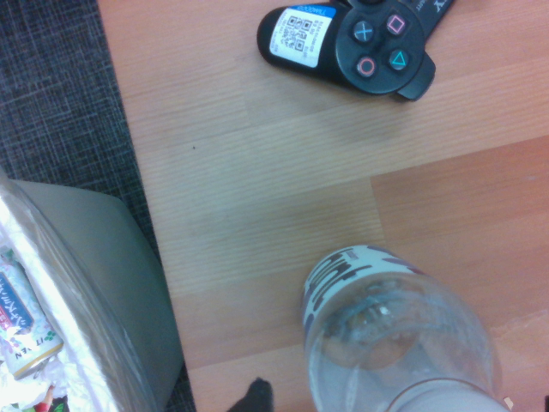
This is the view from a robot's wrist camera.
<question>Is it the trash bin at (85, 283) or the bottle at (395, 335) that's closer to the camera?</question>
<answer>The bottle is closer to the camera.</answer>
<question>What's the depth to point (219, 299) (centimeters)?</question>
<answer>Roughly 30.7 cm.</answer>
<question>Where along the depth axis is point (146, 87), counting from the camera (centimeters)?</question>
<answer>Somewhere near 30.5 cm.</answer>
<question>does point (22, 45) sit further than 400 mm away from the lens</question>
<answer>Yes</answer>
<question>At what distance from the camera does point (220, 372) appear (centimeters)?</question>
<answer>Estimated at 30.7 cm.</answer>
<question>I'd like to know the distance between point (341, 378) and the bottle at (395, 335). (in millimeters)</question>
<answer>Close to 21 mm.</answer>
